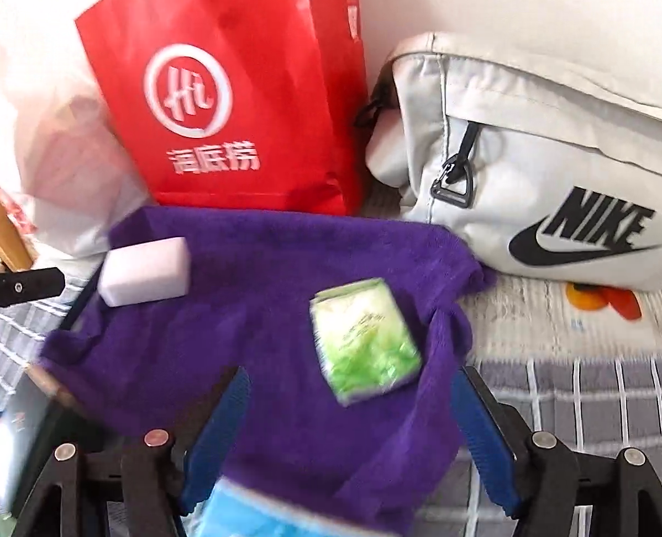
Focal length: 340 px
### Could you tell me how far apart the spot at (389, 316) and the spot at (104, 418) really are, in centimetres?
21.7cm

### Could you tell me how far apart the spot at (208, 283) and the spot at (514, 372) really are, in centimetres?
26.0cm

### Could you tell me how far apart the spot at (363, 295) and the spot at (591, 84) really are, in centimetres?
22.4cm

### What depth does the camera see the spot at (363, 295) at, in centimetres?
22.9cm

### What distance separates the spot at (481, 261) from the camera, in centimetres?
25.4cm

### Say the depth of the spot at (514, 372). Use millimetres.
200mm

